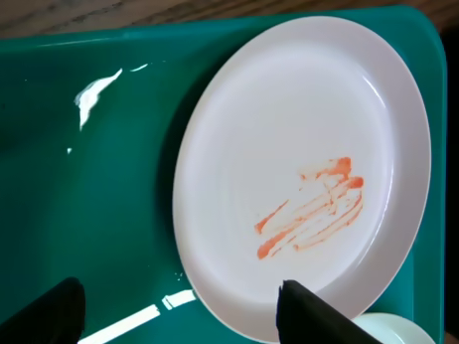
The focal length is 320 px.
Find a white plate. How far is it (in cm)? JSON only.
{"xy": [309, 130], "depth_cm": 19.5}
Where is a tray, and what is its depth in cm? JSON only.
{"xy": [17, 200], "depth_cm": 14.5}
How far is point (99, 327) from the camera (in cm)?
16.8
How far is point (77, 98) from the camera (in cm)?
14.8
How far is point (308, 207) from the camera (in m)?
0.203
